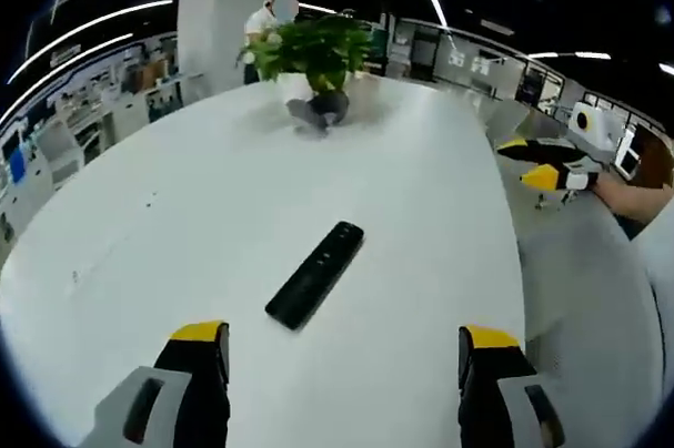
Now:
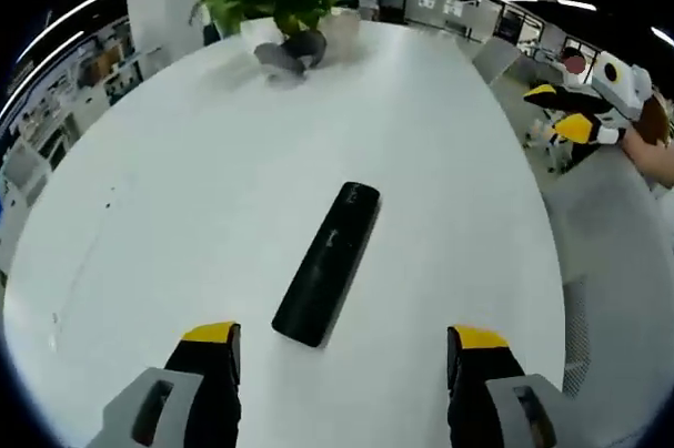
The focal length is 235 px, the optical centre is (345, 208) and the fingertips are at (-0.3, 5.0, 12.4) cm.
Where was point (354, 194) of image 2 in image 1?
[344, 231]
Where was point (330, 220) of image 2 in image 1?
[322, 246]
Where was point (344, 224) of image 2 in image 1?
[333, 250]
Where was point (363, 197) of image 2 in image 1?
[350, 234]
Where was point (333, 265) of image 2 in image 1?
[321, 276]
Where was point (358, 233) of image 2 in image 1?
[342, 258]
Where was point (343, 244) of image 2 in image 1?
[330, 263]
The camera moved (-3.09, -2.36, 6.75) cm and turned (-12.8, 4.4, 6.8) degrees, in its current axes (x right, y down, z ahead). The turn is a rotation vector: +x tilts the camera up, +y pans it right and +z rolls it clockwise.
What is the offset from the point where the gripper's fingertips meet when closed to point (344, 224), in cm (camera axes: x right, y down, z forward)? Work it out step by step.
Match in image 1: (333, 250)
Lens distortion: small
With the camera's turn undone = (333, 250) rotated by (12.8, -4.4, -6.8) degrees = (317, 199)
Disparity in x = 317 − 344 = -27 px
Pixels from centre = 317 − 345 = -28 px
Depth = (focal length × move right − pixels from centre × move ahead) ÷ disparity = (235 × (-3.09) − (-28) × 6.75) ÷ (-27) = (-726.15 − (-189)) ÷ (-27) = -537.15 ÷ (-27) = 19.9 cm
Right of the camera = (x − centre x) × depth ÷ focal length = (344 − 345) × 19.9 ÷ 235 = -0.1 cm
Down from the camera = (y − centre y) × depth ÷ focal length = (224 − 208) × 19.9 ÷ 235 = 1.4 cm
From the fingertips = (right, down, depth) − fingertips = (-0.1, 1.4, 19.9) − (-0.3, 5.0, 12.4) = (0.2, -3.6, 7.5) cm
Between the fingers? no
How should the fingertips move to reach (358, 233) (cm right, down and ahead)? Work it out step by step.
Match in image 1: (342, 258)
Lens distortion: small
With the camera's turn undone = (342, 258) rotated by (12.8, -4.4, -6.8) degrees = (327, 206)
Disparity in x = 327 − 358 = -31 px
Pixels from centre = 327 − 345 = -18 px
Depth = (focal length × move right − pixels from centre × move ahead) ÷ disparity = (235 × (-3.09) − (-18) × 6.75) ÷ (-31) = (-726.15 − (-121.5)) ÷ (-31) = -604.65 ÷ (-31) = 19.5 cm
Right of the camera = (x − centre x) × depth ÷ focal length = (358 − 345) × 19.5 ÷ 235 = 1.1 cm
Down from the camera = (y − centre y) × depth ÷ focal length = (233 − 208) × 19.5 ÷ 235 = 2.1 cm
From the fingertips = (right, down, depth) − fingertips = (1.1, 2.1, 19.5) − (-0.3, 5.0, 12.4) = (1.4, -2.9, 7.1) cm
Between the fingers? no
